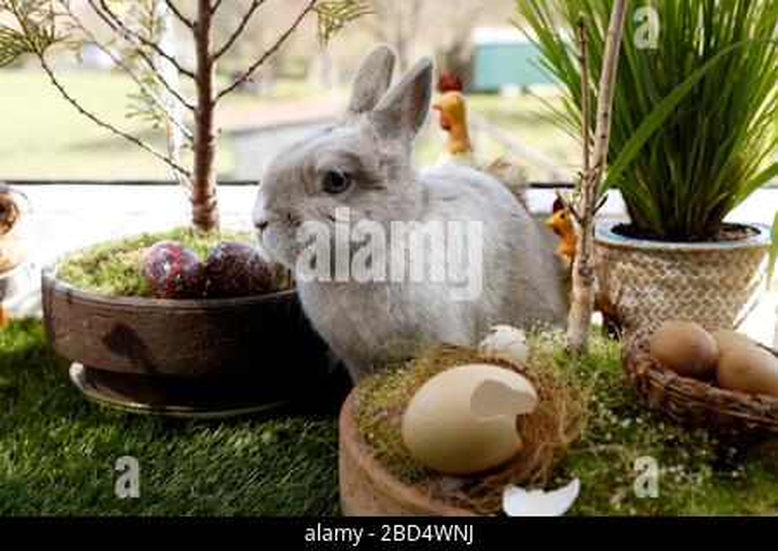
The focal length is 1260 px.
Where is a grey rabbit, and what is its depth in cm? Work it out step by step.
Pixel: (389, 197)
Opposite edges: (317, 132), (490, 325)
Apparent size = √((490 - 317)² + (325 - 132)²) = 259 px
Real size ≈ 19.8 cm
Distance from the camera = focal length × real size / apparent size = 1260 × 19.8 / 259 = 96.3 cm
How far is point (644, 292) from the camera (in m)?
1.11
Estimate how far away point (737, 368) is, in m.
0.84
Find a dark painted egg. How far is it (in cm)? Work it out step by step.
Pixel: (237, 270)
Opposite edges: (206, 261), (272, 282)
Apparent size = √((272 - 206)² + (282 - 261)²) = 69 px
Real size ≈ 5.8 cm
Distance from the camera = focal length × real size / apparent size = 1260 × 5.8 / 69 = 105.9 cm
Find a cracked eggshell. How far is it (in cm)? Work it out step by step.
Pixel: (467, 418)
Opposite edges: (408, 448), (531, 387)
Apparent size = √((531 - 408)² + (448 - 387)²) = 137 px
Real size ≈ 8.7 cm
Distance from the camera = focal length × real size / apparent size = 1260 × 8.7 / 137 = 80.0 cm
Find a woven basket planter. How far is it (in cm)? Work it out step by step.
Pixel: (680, 278)
Opposite edges: (599, 278), (763, 277)
Apparent size = √((763 - 599)² + (278 - 277)²) = 164 px
Real size ≈ 14.3 cm
Distance from the camera = focal length × real size / apparent size = 1260 × 14.3 / 164 = 109.9 cm
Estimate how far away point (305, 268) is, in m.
0.94
